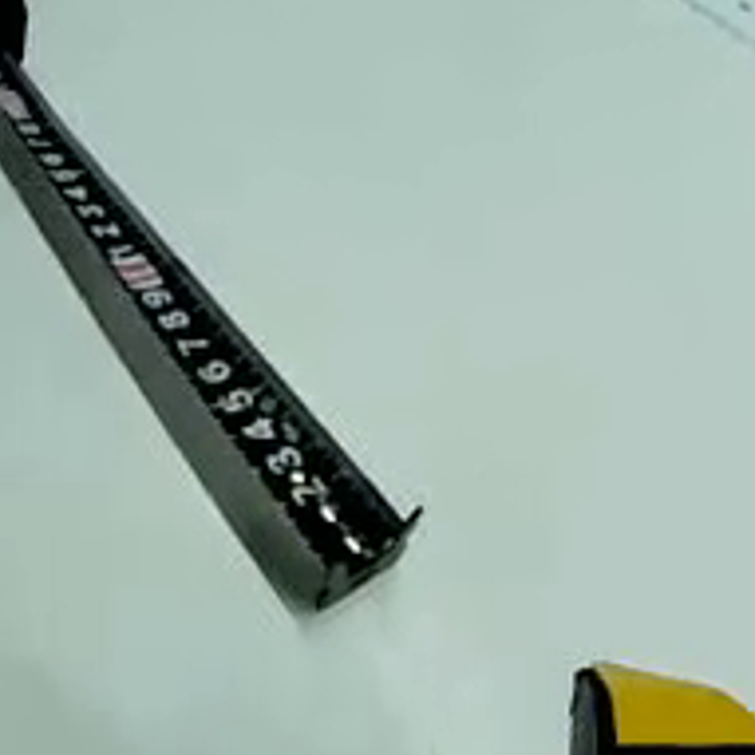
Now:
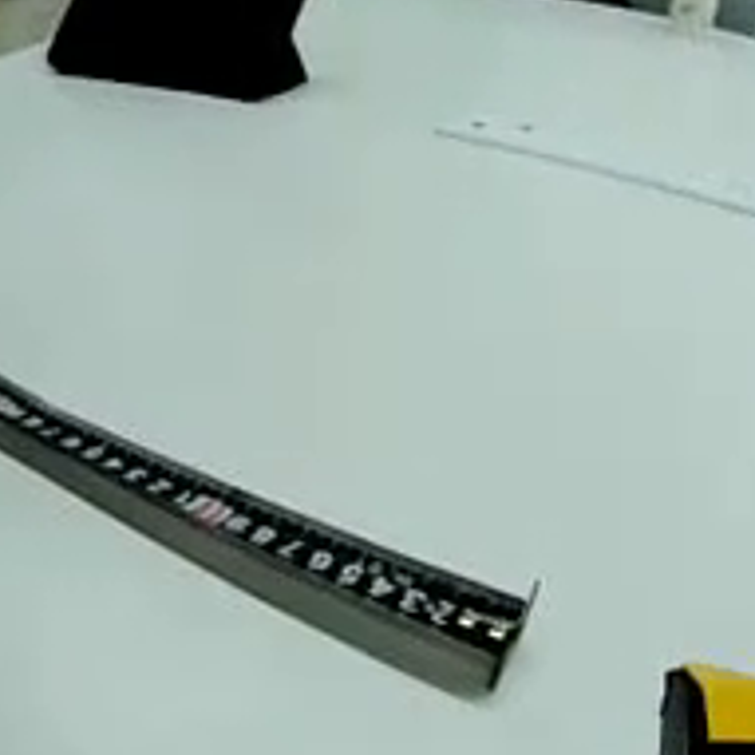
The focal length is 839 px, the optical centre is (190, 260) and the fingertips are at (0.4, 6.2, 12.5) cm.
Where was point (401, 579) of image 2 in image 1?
[287, 430]
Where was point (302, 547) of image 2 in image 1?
[204, 348]
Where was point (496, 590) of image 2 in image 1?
[378, 492]
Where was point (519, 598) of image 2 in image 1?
[398, 516]
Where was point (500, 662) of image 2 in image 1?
[342, 580]
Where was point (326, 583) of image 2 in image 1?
[204, 400]
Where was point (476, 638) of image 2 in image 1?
[324, 540]
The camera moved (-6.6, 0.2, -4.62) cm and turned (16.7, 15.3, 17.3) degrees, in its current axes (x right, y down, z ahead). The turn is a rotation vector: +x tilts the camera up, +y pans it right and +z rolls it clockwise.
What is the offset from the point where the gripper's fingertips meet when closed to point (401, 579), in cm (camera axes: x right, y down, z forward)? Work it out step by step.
Same point in image 1: (287, 430)
Lens distortion: significant, but it mostly cancels in the depth
Without the rotation = (287, 430) rotated by (-16.7, -15.3, -17.3) degrees = (153, 698)
Disparity in x = 153 - 401 = -248 px
Pixels from centre = 153 - 190 = -37 px
Depth = (focal length × move right - pixels from centre × move ahead) / disparity = (839 × (-6.6) - (-37) × (-4.62)) / (-248) = (-5537.4 - 170.94) / (-248) = -5708.34 / (-248) = 23.0 cm
Right of the camera ≈ 6.2 cm
Down from the camera ≈ 9.4 cm
From the fingertips = (right, down, depth) - fingertips = (6.2, 9.4, 23.0) - (0.4, 6.2, 12.5) = (5.8, 3.2, 10.5) cm
Would closing now pinch that exact spot? no
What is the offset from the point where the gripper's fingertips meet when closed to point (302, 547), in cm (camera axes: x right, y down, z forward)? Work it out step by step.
Same point in image 1: (204, 348)
Lens distortion: small
Without the rotation = (204, 348) rotated by (-16.7, -15.3, -17.3) degrees = (38, 642)
Disparity in x = 38 - 302 = -264 px
Pixels from centre = 38 - 190 = -152 px
Depth = (focal length × move right - pixels from centre × move ahead) / disparity = (839 × (-6.6) - (-152) × (-4.62)) / (-264) = (-5537.4 - 702.24) / (-264) = -6239.64 / (-264) = 23.6 cm
Right of the camera ≈ 3.3 cm
Down from the camera ≈ 8.5 cm
From the fingertips = (right, down, depth) - fingertips = (3.3, 8.5, 23.6) - (0.4, 6.2, 12.5) = (2.9, 2.3, 11.1) cm
Would closing now pinch that exact spot? no
